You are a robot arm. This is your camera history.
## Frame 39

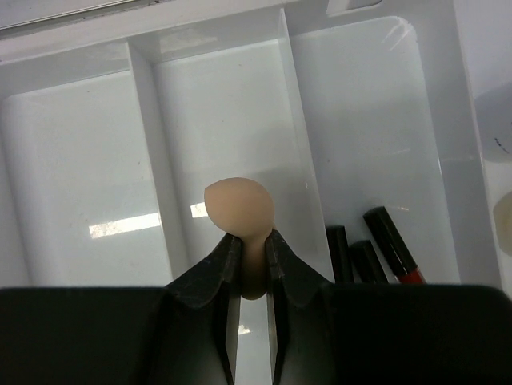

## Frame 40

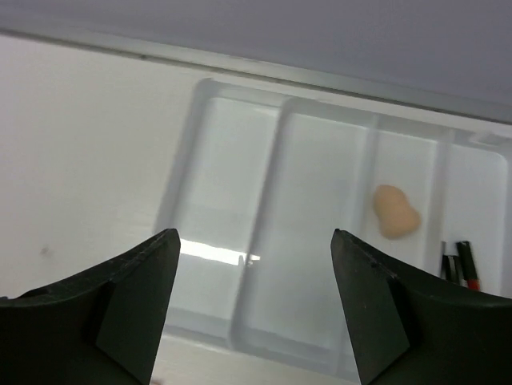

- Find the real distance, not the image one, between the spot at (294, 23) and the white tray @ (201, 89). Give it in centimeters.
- approx. 12.2 cm
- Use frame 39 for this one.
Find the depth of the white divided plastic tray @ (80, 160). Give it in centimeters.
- approx. 19.0 cm
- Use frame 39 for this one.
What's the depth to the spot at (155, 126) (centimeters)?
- approx. 18.3 cm
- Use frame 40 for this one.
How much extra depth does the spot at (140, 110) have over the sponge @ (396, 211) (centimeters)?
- approx. 7.0 cm
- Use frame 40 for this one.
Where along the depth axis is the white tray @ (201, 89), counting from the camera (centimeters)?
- approx. 35.7 cm
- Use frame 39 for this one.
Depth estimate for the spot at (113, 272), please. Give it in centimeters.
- approx. 19.0 cm
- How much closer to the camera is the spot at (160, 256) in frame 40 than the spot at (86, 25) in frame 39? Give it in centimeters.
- 6.1 cm
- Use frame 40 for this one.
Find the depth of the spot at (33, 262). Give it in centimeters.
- approx. 34.6 cm
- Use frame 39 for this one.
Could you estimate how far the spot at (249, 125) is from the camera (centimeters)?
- approx. 18.5 cm
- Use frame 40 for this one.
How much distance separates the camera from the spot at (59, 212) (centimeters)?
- approx. 35.7 cm
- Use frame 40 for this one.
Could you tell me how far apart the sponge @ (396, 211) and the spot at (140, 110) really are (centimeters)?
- approx. 31.0 cm
